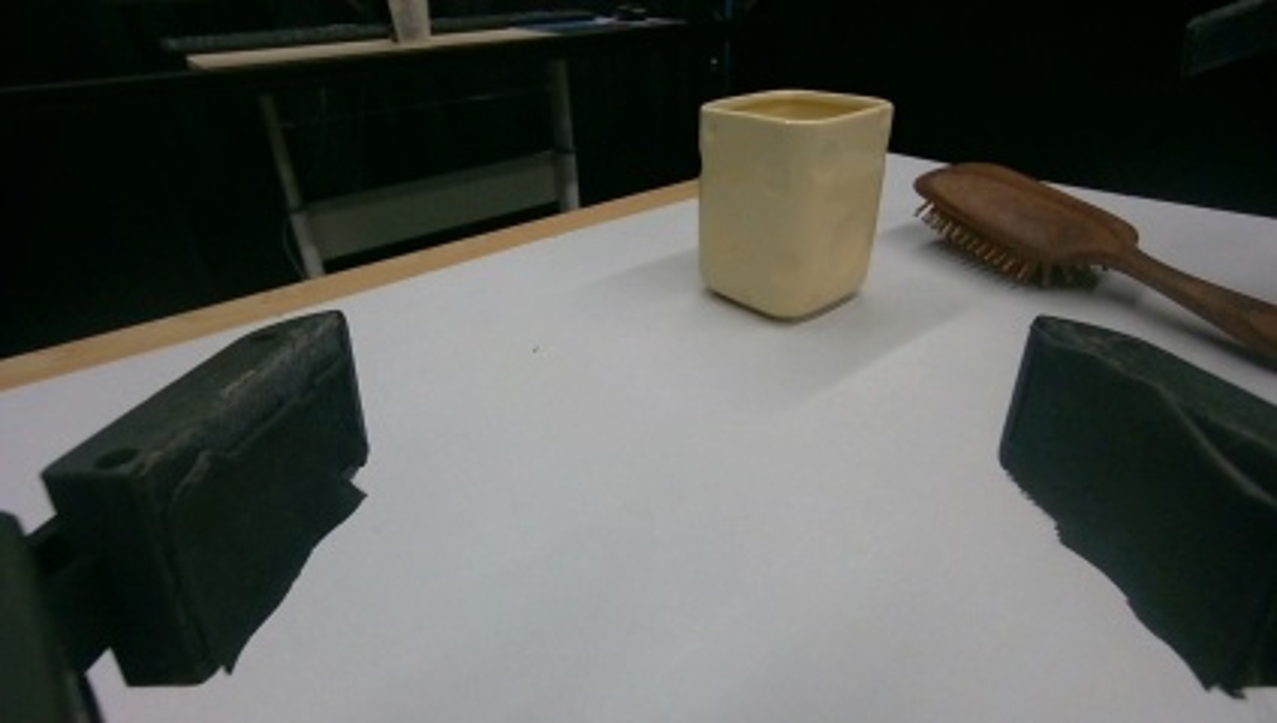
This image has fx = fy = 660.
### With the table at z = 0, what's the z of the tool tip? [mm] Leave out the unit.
114

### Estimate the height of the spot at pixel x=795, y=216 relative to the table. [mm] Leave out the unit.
65

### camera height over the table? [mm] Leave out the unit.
173

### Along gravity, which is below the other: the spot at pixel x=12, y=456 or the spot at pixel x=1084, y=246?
spot at pixel x=12, y=456

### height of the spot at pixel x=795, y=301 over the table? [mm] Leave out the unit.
17

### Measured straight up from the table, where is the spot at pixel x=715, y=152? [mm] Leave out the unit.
90

